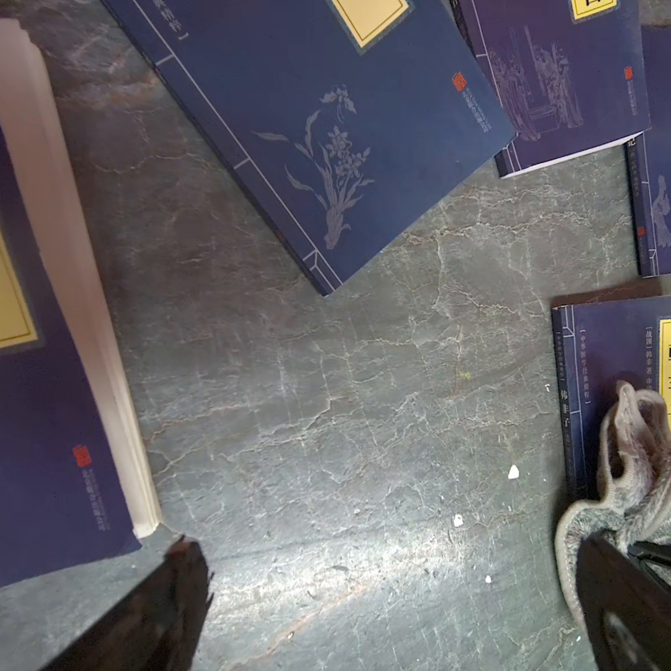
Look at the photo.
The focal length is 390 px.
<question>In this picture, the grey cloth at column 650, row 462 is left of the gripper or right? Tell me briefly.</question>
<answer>Looks like right.</answer>
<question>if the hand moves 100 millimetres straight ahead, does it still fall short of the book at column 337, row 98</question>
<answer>Yes.</answer>
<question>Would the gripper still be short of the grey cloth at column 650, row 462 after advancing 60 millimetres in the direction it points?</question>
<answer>Yes.</answer>
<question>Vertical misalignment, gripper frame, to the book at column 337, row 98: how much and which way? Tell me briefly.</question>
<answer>Just 102 millimetres up.</answer>
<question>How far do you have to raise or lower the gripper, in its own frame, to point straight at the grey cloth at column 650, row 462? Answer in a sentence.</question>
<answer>Move the gripper 89 millimetres down.</answer>
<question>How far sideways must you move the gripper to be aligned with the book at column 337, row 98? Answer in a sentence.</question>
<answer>I'd say 27 millimetres left.</answer>
